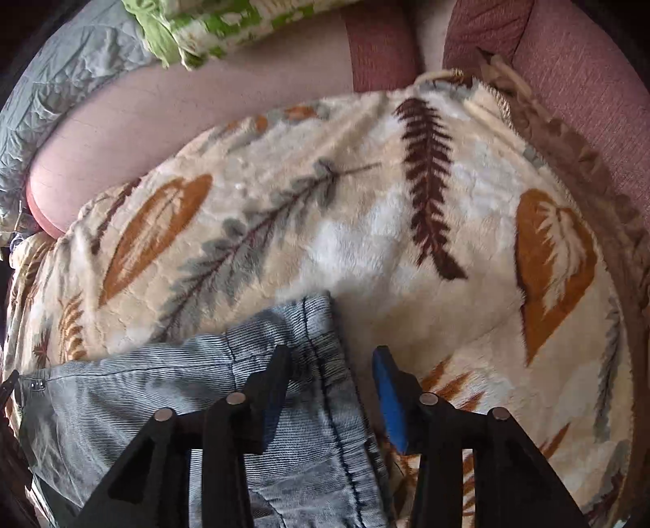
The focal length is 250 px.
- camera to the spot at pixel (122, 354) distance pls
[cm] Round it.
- 15 centimeters
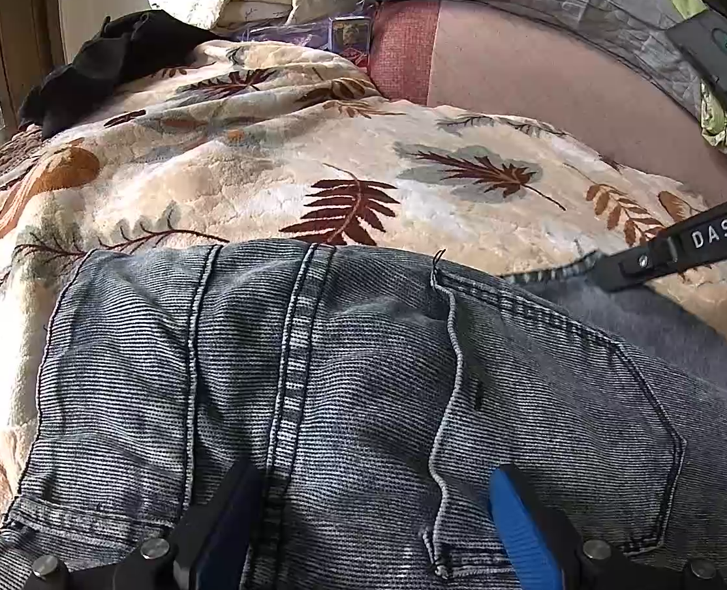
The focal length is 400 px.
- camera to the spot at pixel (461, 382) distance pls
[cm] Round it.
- 12 centimeters
